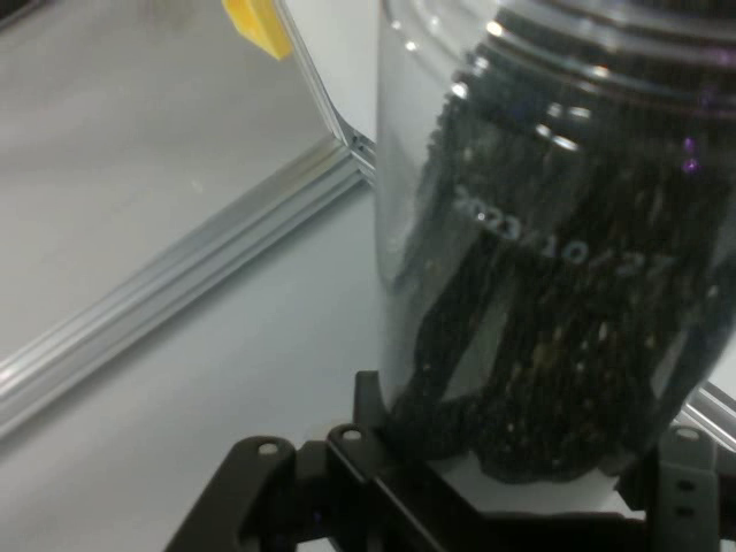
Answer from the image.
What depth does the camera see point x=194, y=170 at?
1069mm
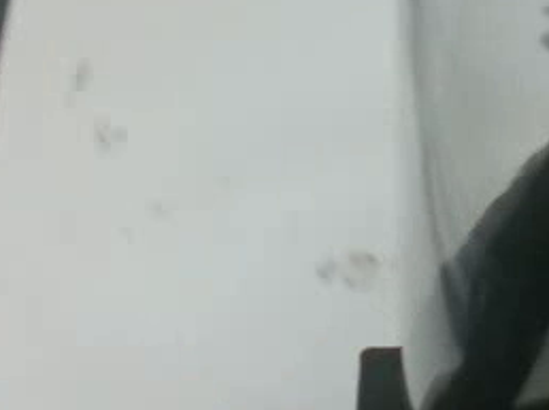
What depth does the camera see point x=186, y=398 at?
400mm
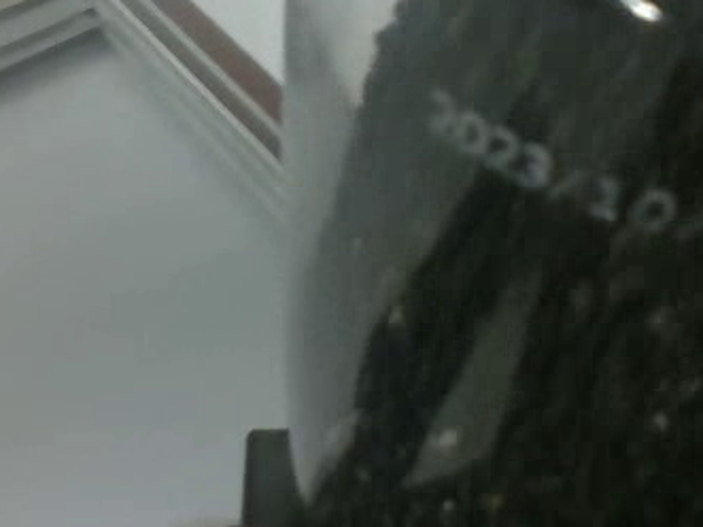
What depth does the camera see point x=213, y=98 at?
848mm
